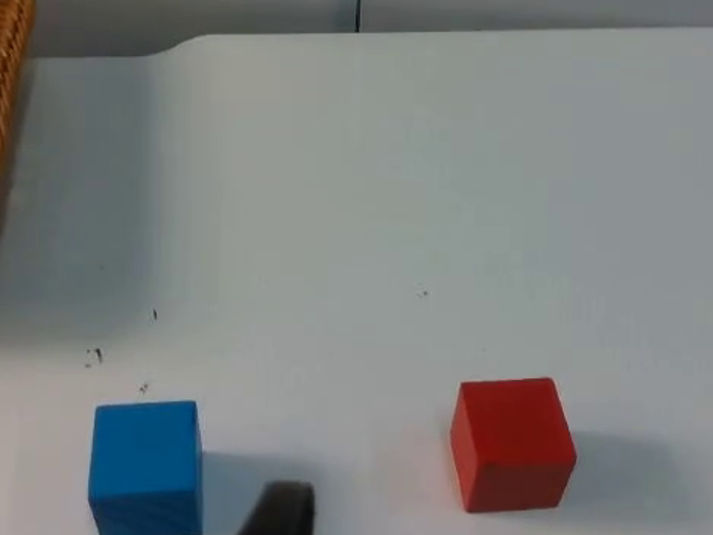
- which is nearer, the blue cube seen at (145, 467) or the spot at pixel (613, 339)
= blue cube seen at (145, 467)
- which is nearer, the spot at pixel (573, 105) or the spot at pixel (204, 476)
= spot at pixel (204, 476)
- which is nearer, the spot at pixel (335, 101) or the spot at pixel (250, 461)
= spot at pixel (250, 461)
